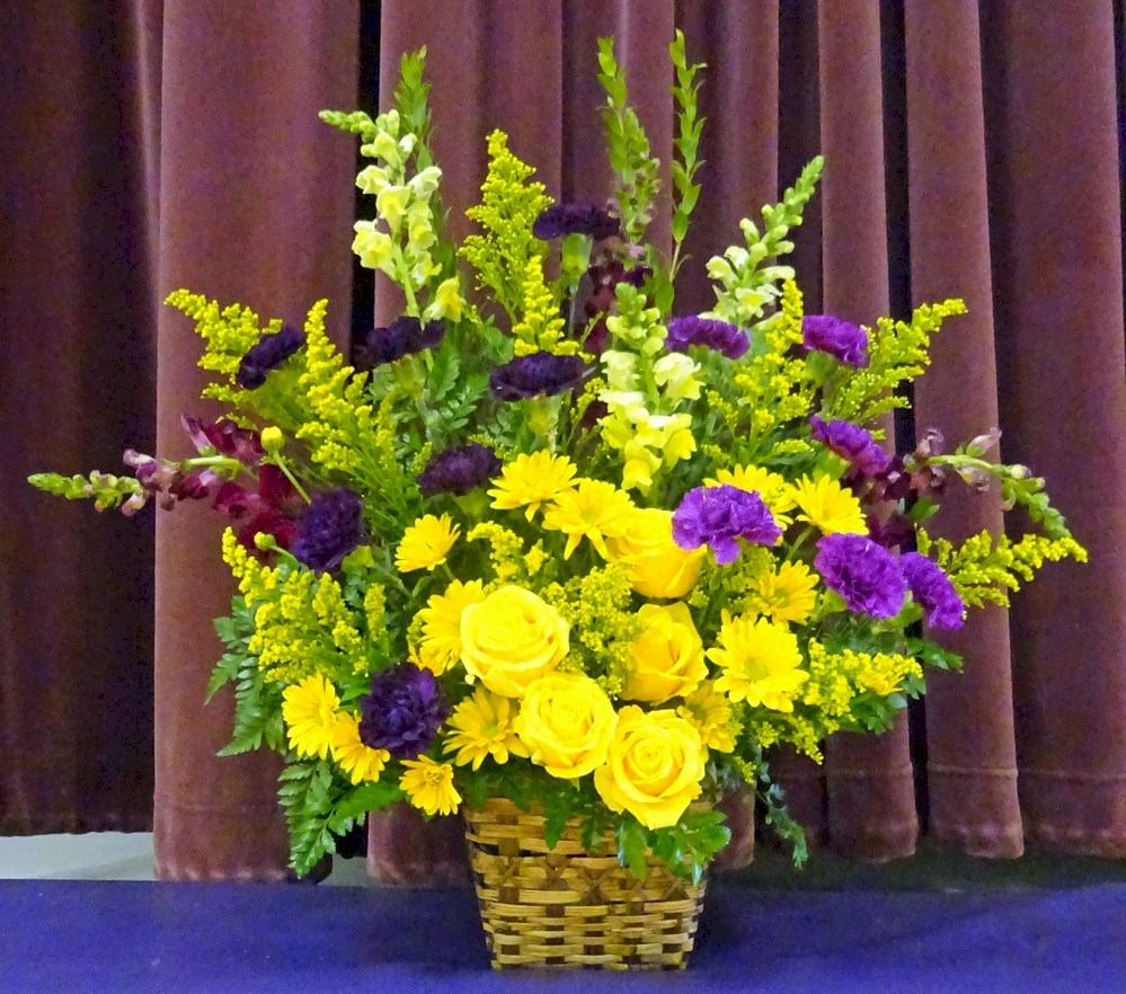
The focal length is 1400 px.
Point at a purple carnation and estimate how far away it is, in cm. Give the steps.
Position in the image: (723, 521)
Endpoints: (673, 518), (777, 524)
Size in the image = √((777 − 673)² + (524 − 518)²) = 104 px
Real size ≈ 6.7 cm
Distance = focal length × real size / size in the image = 1400 × 6.7 / 104 = 90.2 cm
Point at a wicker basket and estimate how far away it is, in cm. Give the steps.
Position in the image: (574, 898)
Endpoints: (470, 860), (691, 946)
Size in the image = √((691 − 470)² + (946 − 860)²) = 237 px
Real size ≈ 17.0 cm
Distance = focal length × real size / size in the image = 1400 × 17.0 / 237 = 100.4 cm
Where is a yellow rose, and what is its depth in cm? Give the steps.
Position in the image: (652, 766)
Endpoints: (643, 824), (661, 711)
Size in the image = √((661 − 643)² + (824 − 711)²) = 114 px
Real size ≈ 7.4 cm
Distance = focal length × real size / size in the image = 1400 × 7.4 / 114 = 90.9 cm
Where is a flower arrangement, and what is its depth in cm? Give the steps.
Position in the image: (568, 507)
Endpoints: (40, 484), (1073, 539)
Size in the image = √((1073 − 40)² + (539 − 484)²) = 1034 px
Real size ≈ 72.5 cm
Distance = focal length × real size / size in the image = 1400 × 72.5 / 1034 = 98.2 cm
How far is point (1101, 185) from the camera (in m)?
1.321
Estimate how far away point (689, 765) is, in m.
0.904
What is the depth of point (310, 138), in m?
1.285
